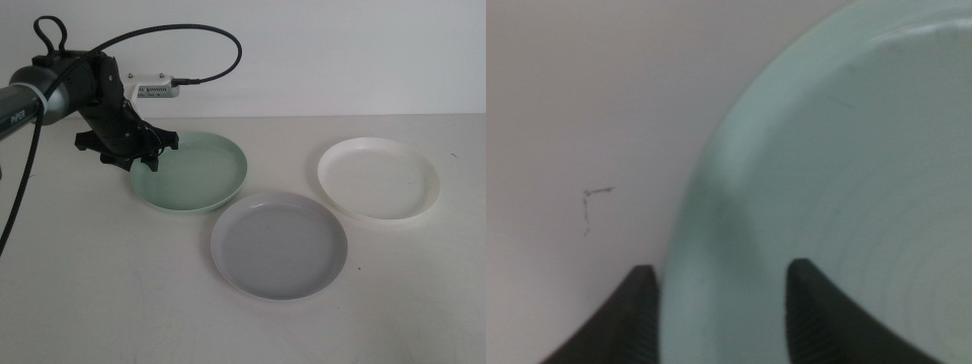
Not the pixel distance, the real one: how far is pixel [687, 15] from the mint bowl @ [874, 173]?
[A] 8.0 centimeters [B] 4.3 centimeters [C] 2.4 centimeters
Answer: [A]
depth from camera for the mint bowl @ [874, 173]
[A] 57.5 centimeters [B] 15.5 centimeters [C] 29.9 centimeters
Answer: [B]
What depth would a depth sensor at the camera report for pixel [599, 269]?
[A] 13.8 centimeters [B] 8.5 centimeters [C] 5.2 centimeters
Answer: [A]
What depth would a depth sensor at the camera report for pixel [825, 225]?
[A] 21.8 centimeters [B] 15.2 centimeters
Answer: [B]
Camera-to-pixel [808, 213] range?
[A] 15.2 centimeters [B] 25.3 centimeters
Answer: [A]
